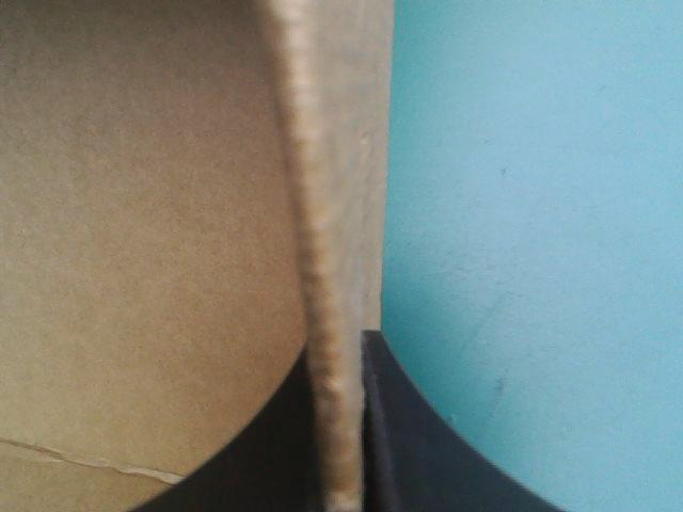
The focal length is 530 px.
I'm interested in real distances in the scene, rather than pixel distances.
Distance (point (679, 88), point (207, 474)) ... 39 cm.
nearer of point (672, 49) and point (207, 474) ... Point (207, 474).
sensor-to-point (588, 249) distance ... 34 cm.
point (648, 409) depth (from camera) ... 31 cm.
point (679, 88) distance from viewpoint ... 35 cm.
